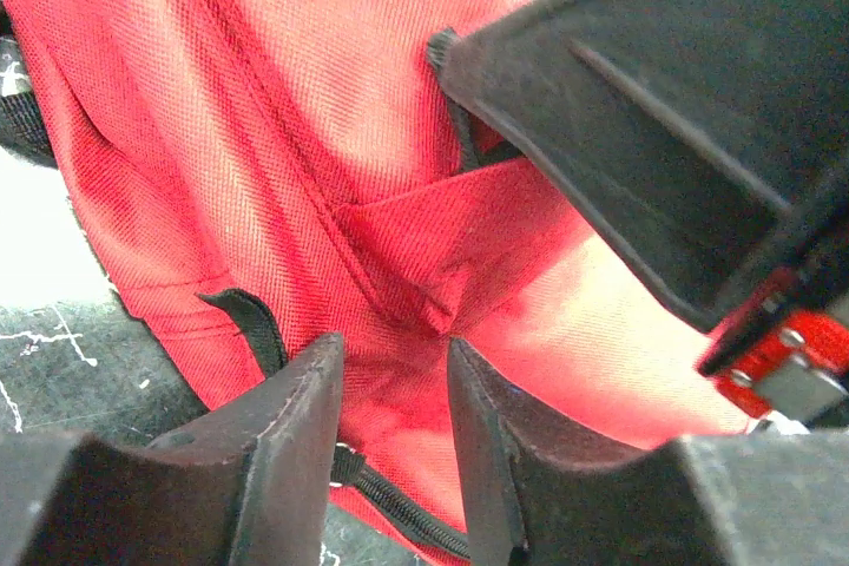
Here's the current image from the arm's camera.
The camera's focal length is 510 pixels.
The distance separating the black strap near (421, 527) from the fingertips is 0.069 meters.
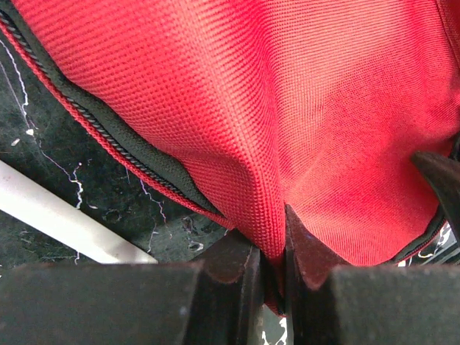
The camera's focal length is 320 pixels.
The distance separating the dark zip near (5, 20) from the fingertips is 0.112 meters.
